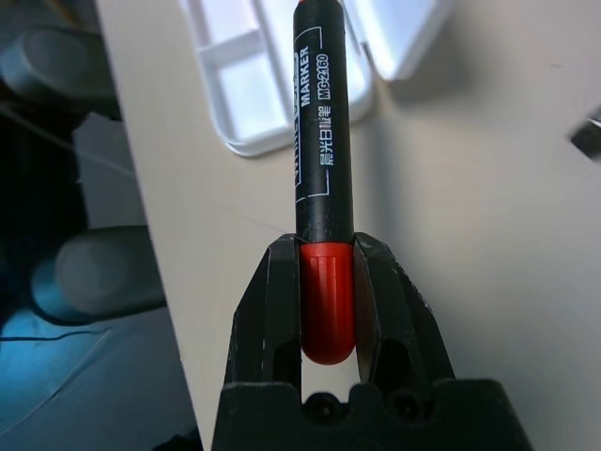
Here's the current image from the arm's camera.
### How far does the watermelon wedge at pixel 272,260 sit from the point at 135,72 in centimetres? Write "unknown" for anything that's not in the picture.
unknown

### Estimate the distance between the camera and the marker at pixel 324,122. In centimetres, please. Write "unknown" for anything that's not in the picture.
12.0

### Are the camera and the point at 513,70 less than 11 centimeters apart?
No

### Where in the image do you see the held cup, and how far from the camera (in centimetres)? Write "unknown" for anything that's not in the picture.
unknown

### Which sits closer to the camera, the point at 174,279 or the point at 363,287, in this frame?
point at 363,287

